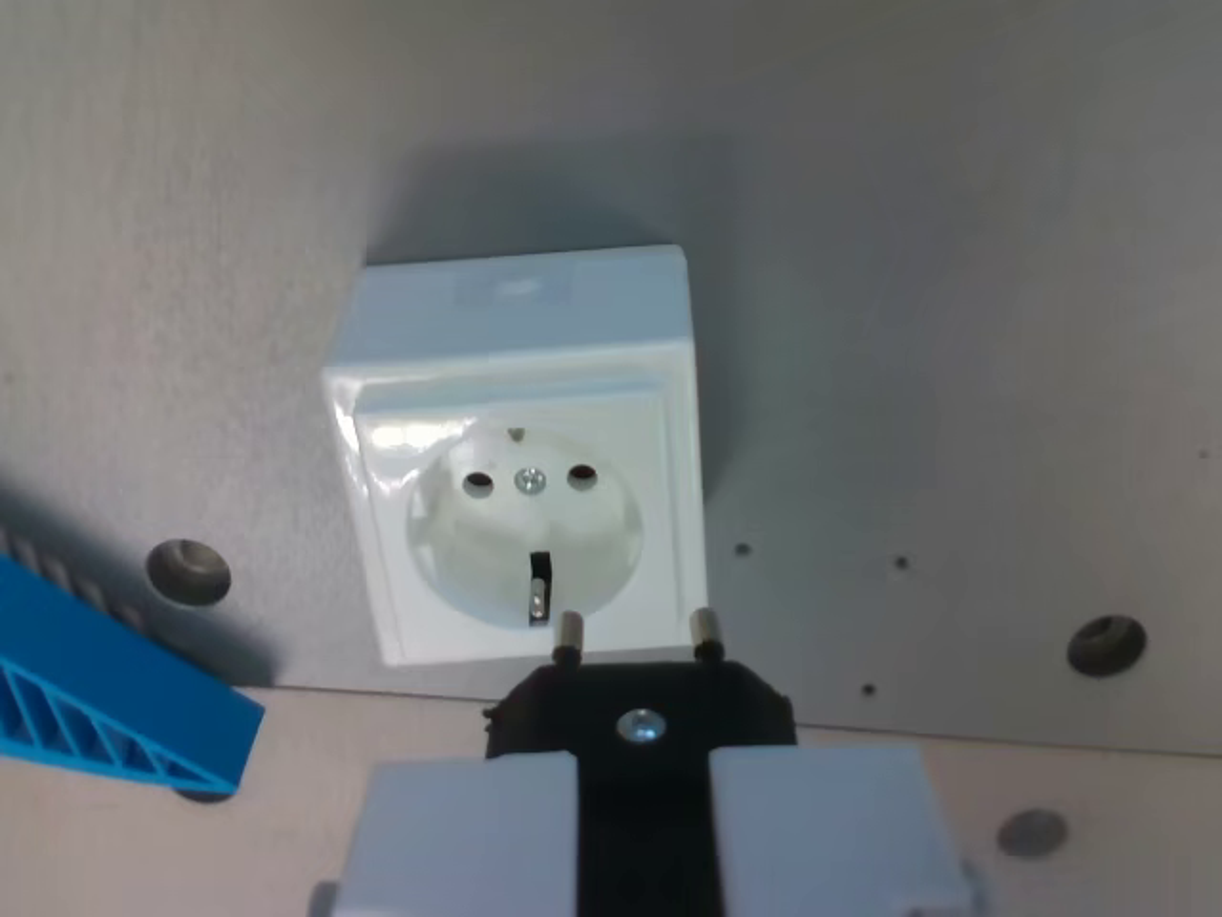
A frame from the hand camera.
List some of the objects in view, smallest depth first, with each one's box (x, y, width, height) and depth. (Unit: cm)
1. white power socket: [323, 246, 383, 419]; 18.6 cm
2. blue plastic part: [0, 558, 263, 237]; 23.9 cm

